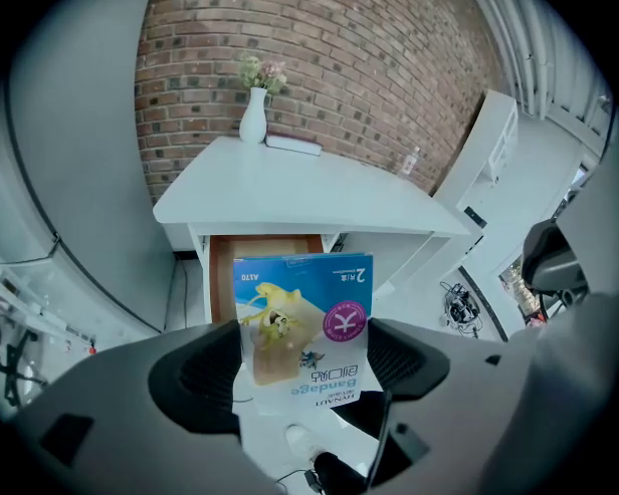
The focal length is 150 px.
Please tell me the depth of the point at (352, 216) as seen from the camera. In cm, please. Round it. approximately 32 cm
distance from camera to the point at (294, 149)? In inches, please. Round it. approximately 22 in
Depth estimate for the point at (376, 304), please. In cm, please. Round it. approximately 111 cm
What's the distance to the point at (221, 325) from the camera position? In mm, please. approximately 66 mm
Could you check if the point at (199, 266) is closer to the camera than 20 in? no
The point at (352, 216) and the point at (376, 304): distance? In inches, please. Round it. approximately 41 in
